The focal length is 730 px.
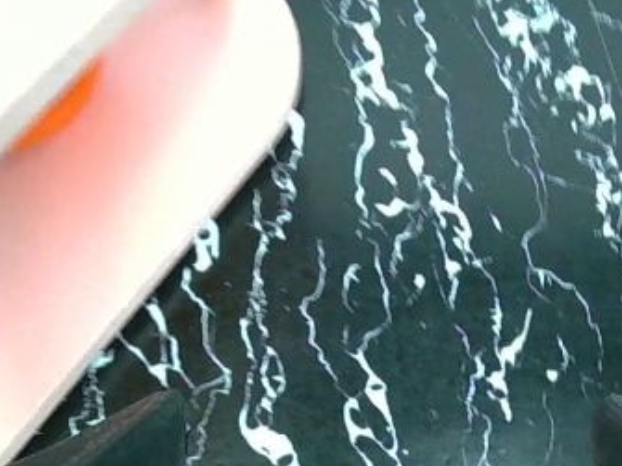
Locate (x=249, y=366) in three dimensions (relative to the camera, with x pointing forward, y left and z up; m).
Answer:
(0.391, 0.033, -0.072)

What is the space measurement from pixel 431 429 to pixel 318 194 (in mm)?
151

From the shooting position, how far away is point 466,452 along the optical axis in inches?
14.45

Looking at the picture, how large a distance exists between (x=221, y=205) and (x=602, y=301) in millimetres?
223

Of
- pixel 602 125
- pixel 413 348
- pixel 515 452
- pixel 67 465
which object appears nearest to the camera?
pixel 67 465

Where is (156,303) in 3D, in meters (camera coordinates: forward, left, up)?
(0.407, 0.084, -0.039)

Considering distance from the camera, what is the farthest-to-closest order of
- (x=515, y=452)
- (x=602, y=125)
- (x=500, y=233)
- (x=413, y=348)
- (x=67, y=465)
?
(x=602, y=125) > (x=500, y=233) > (x=413, y=348) > (x=515, y=452) > (x=67, y=465)

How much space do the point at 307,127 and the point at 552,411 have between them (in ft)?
0.722

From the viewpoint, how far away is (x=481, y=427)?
0.372m

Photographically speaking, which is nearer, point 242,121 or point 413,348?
point 413,348

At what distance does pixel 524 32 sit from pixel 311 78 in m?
0.143

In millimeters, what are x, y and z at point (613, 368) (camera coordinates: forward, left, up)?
(382, -168, -75)

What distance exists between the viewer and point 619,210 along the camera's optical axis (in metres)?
0.421

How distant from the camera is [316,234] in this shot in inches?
16.58

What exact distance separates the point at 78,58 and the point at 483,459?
0.874 feet

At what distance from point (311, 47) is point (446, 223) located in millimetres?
145

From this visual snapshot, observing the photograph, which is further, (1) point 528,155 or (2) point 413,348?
(1) point 528,155

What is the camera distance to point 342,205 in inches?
16.84

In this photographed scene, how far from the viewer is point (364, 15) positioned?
482 mm

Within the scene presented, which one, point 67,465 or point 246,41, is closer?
point 67,465

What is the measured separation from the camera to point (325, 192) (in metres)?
0.431

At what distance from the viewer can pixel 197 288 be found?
0.410m

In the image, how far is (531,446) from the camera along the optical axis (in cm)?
36.7
